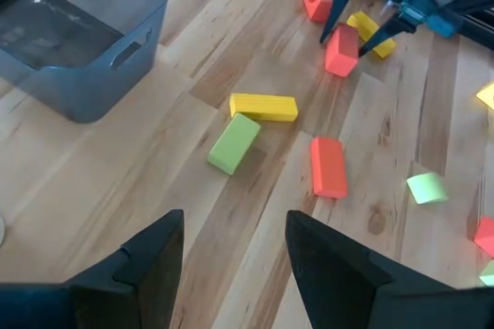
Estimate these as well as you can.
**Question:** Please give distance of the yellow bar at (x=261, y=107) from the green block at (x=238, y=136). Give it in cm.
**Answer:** ~4.5 cm

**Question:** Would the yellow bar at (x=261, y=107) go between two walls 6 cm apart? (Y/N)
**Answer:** Y

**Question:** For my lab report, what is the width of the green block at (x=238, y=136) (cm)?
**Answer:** Probably around 2.8 cm.

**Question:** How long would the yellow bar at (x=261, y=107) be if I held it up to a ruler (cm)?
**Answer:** It measures roughly 7.3 cm.

